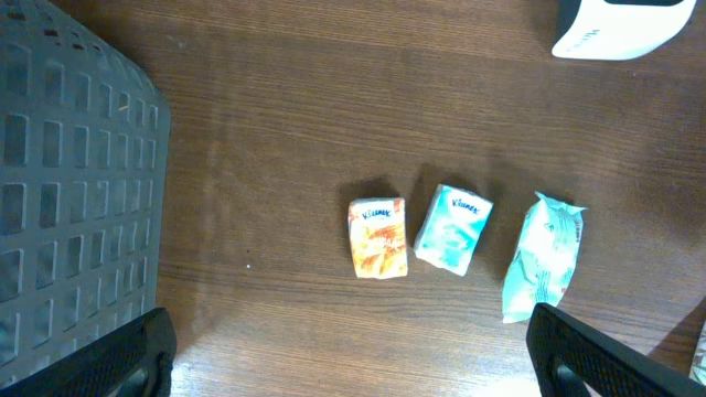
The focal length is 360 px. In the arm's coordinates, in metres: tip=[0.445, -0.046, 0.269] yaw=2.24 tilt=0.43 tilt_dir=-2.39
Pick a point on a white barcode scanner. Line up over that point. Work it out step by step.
White barcode scanner: at (609, 29)
Spot straight below the gripper: (362, 228)
Offset right in the picture ≈ 0.211 m
Offset up in the picture ≈ 0.176 m
Picture right, in the arm's axes = (cos(yaw), sin(yaw)) = (cos(2.24), sin(2.24)) = (-0.620, 0.784)
Picture up, in the arm's axes = (-sin(yaw), cos(yaw)) = (-0.784, -0.620)
Move = offset right · picture right + offset up · picture up = 0.211 · (-0.620, 0.784) + 0.176 · (-0.784, -0.620) = (-0.269, 0.056) m
Goal = tip + move = (0.445, -0.046) + (-0.269, 0.056) = (0.176, 0.010) m
Distance to move = √((-0.269)² + 0.056²) = 0.275 m
Lined up to begin with (within 0.02 m)? 0.275 ≥ 0.02, so no
